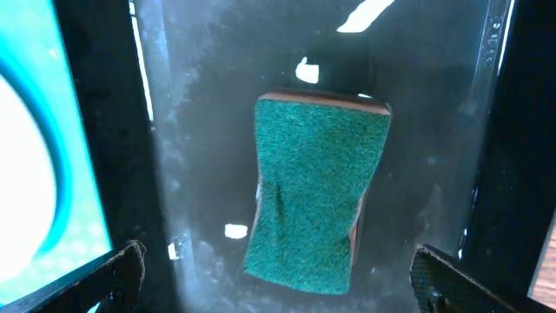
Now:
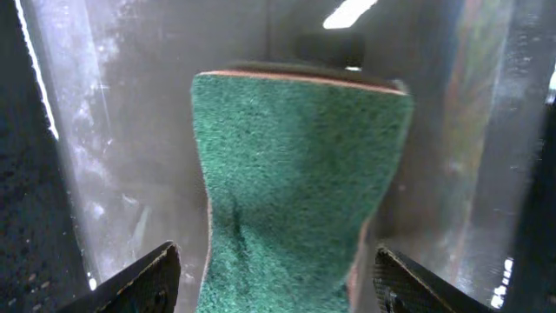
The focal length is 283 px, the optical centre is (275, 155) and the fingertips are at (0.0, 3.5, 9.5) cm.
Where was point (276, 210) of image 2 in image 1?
[304, 183]
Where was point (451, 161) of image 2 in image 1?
[427, 156]
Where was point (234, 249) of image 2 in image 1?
[277, 209]
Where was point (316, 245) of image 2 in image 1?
[329, 206]
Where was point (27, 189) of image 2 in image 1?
[136, 169]
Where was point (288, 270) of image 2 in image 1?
[311, 222]
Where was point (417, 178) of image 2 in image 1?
[402, 168]
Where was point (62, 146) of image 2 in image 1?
[155, 139]
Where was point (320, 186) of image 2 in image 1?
[332, 169]
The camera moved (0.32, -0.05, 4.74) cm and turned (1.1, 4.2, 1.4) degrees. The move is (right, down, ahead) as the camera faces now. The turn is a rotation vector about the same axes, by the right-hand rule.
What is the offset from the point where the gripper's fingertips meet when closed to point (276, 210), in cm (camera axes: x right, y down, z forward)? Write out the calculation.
Same point in image 1: (304, 183)
Lens distortion: small
Without the rotation = (304, 183) rotated by (-1.1, -4.2, -1.4) degrees = (284, 188)
Shift in y = 188 − 210 = -22 px
Pixels from centre = 188 − 155 = 33 px
Depth = (focal length × move down − pixels from centre × move ahead) / shift = (283 × (-0.05) − 33 × 4.74) / (-22) = (-14.15 − 156.42) / (-22) = -170.57 / (-22) = 7.8 cm
Right of the camera = (x − centre x) × depth / focal length = (276 − 275) × 7.8 / 283 = 0.0 cm
Down from the camera = (y − centre y) × depth / focal length = (210 − 155) × 7.8 / 283 = 1.5 cm
From the fingertips = (right, down, depth) − fingertips = (0.0, 1.5, 7.8) − (0.0, 3.5, 9.5) = (0.0, -2.0, -1.7) cm
If I closed now, would that point be between the fingertips? no
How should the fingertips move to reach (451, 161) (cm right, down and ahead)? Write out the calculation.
Same point in image 1: (427, 156)
Lens distortion: small
Without the rotation = (427, 156) rotated by (-1.1, -4.2, -1.4) degrees = (401, 158)
Shift in x = 401 − 451 = -50 px
Pixels from centre = 401 − 275 = 126 px
Depth = (focal length × move right − pixels from centre × move ahead) / shift = (283 × 0.32 − 126 × 4.74) / (-50) = (90.56 − 597.24) / (-50) = -506.68 / (-50) = 10.1 cm
Right of the camera = (x − centre x) × depth / focal length = (451 − 275) × 10.1 / 283 = 6.3 cm
Down from the camera = (y − centre y) × depth / focal length = (161 − 155) × 10.1 / 283 = 0.2 cm
From the fingertips = (right, down, depth) − fingertips = (6.3, 0.2, 10.1) − (0.0, 3.5, 9.5) = (6.3, -3.3, 0.6) cm
If I closed now, would that point be between the fingertips? no
